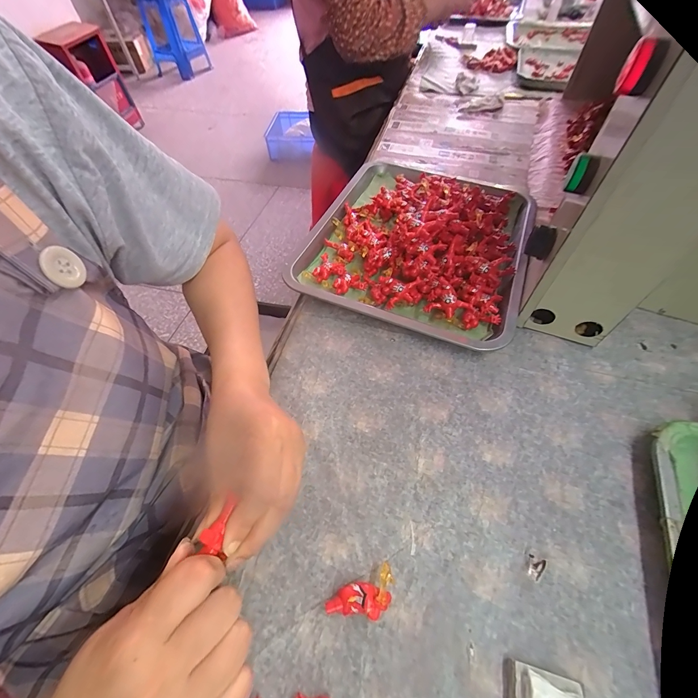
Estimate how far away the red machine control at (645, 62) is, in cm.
21.3
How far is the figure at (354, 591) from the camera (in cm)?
21.9
